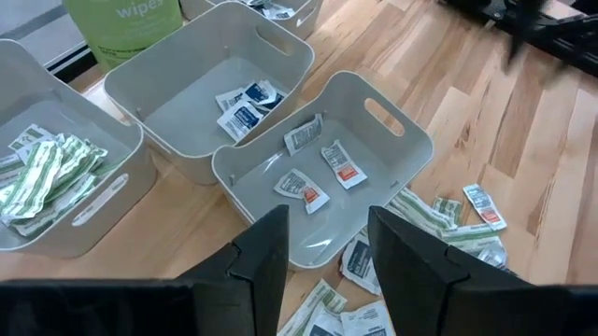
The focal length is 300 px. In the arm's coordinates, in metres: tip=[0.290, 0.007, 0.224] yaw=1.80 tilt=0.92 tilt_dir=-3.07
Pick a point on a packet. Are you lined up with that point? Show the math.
Packet: at (349, 174)
Where the gripper would land if it went straight down: (267, 305)
Gap right in the picture ≈ 0.088 m
Gap up in the picture ≈ 0.145 m
Picture right, in the arm's axes = (cos(yaw), sin(yaw)) = (cos(1.80), sin(1.80)) = (-0.227, 0.974)
Picture up, in the arm's axes = (-sin(yaw), cos(yaw)) = (-0.974, -0.227)
Move = gap right × picture right + gap up × picture up = 0.088 × (-0.227, 0.974) + 0.145 × (-0.974, -0.227) = (-0.161, 0.053) m
Target = tip + move = (0.290, 0.007) + (-0.161, 0.053) = (0.129, 0.060) m
Length of the move = √((-0.161)² + 0.053²) = 0.169 m
Lined up (within 0.02 m)? 0.169 ≥ 0.02, so no
